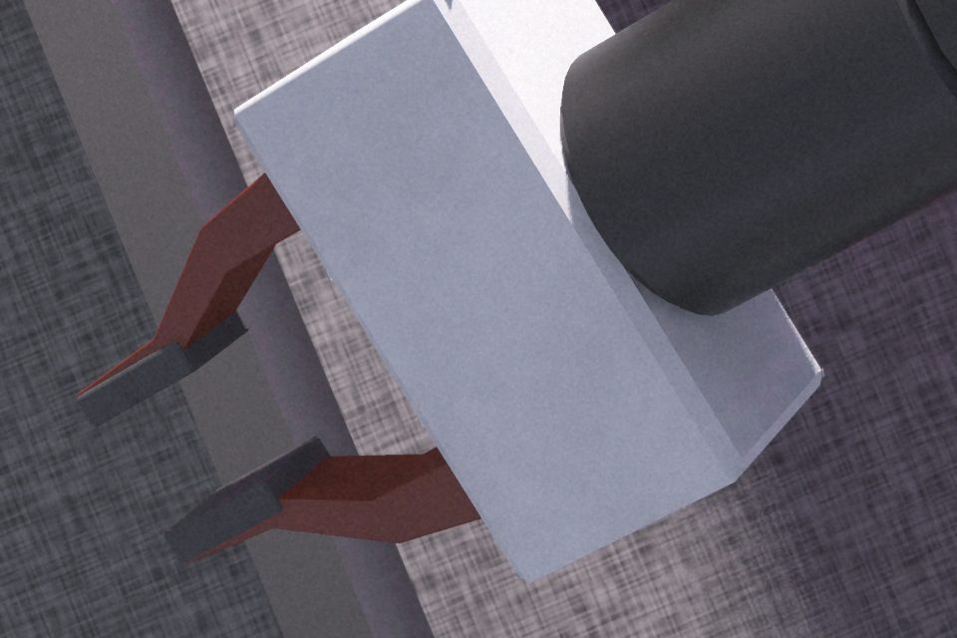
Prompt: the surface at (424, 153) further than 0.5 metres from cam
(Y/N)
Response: Y.

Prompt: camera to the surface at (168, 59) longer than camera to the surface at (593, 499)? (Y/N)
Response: Y.

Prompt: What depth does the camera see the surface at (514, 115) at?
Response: 0.678 metres, roughly.

